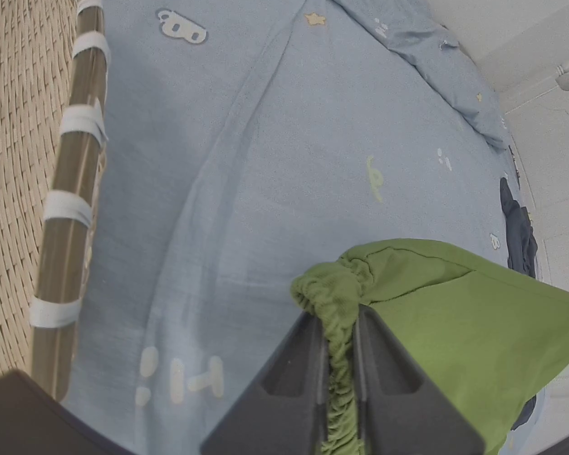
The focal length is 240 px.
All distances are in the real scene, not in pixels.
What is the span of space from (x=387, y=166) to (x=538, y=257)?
91.5 centimetres

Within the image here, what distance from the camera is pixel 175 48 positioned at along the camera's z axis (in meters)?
0.151

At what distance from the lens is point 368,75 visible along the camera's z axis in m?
0.267

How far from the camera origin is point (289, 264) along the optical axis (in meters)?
0.166

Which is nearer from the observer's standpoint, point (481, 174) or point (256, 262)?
point (256, 262)

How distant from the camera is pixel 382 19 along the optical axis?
0.301 metres

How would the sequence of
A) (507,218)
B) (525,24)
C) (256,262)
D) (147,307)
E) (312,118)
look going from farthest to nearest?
(525,24), (507,218), (312,118), (256,262), (147,307)

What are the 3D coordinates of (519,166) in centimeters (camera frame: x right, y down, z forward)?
(102.4, -22.9, 68.1)

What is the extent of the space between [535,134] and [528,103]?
192 mm

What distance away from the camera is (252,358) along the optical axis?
0.141m

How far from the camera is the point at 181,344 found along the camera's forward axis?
124 millimetres

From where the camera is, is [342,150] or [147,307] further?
[342,150]

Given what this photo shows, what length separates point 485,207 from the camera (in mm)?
376

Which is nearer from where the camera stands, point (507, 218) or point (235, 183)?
point (235, 183)

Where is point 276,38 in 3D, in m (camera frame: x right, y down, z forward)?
(-0.019, -0.196, 0.202)

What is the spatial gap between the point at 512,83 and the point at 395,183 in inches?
55.51

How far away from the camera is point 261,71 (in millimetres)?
185

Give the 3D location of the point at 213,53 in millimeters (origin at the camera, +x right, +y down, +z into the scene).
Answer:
(-68, -141, 166)

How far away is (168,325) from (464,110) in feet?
2.275

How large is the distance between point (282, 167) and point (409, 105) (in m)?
0.278

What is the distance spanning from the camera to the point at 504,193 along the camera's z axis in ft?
1.505

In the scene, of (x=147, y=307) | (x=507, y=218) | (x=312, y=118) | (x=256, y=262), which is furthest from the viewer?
(x=507, y=218)

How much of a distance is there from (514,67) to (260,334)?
1717mm
